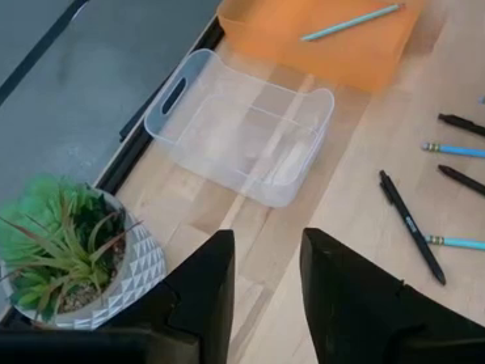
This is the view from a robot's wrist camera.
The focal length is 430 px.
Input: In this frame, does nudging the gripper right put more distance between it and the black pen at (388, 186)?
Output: no
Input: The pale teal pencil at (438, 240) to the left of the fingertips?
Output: no
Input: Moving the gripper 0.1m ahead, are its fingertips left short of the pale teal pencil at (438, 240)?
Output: yes
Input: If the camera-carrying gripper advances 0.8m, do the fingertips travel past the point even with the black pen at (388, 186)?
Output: yes
